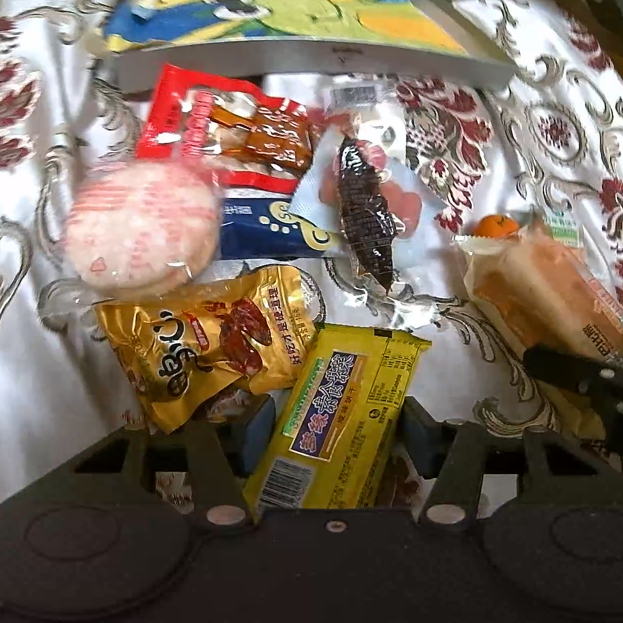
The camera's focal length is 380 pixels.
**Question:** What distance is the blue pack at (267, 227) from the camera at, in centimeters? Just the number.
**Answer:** 19

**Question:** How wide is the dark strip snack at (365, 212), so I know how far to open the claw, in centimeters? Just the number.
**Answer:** 3

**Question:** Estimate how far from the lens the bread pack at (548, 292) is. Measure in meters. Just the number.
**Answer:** 0.16

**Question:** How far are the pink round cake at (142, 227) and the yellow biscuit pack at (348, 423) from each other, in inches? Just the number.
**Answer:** 5

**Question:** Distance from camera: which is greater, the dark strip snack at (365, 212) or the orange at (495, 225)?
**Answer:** orange

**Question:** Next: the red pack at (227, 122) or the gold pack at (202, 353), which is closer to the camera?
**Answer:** gold pack

